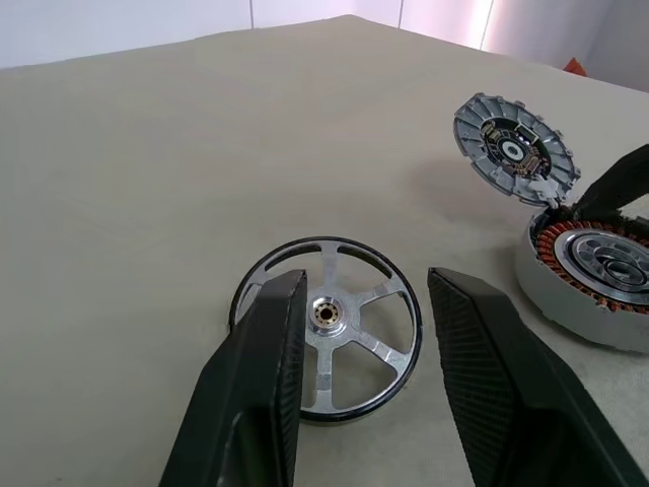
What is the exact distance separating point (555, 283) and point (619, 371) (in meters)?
0.051

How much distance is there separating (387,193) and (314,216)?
63 mm

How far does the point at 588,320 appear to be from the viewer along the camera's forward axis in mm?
194

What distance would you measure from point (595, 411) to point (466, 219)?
0.228 m

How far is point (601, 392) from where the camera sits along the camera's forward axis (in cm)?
18.4

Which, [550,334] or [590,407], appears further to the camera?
[550,334]

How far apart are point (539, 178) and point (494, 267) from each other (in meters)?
0.068

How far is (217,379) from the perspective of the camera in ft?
0.218

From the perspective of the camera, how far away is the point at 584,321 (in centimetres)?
19.5

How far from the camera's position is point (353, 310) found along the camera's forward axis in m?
0.172

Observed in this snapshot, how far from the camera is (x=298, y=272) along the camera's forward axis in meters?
0.100

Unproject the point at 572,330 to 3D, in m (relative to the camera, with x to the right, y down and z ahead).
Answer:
(0.125, 0.043, 0.202)

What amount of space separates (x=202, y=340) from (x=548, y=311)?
0.176m

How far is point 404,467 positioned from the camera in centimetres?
15.6

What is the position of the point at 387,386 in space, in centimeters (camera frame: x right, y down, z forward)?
(2.5, 5.8, 16.5)

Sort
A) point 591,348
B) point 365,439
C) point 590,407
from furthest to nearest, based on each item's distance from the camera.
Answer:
point 591,348, point 365,439, point 590,407

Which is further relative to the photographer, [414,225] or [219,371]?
[414,225]

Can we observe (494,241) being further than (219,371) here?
Yes

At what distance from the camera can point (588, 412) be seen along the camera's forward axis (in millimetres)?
62

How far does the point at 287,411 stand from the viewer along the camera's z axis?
0.225ft

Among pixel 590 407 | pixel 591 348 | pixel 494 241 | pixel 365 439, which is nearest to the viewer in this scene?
pixel 590 407

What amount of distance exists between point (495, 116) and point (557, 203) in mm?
74

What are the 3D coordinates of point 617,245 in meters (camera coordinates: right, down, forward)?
(0.167, -0.001, 0.229)
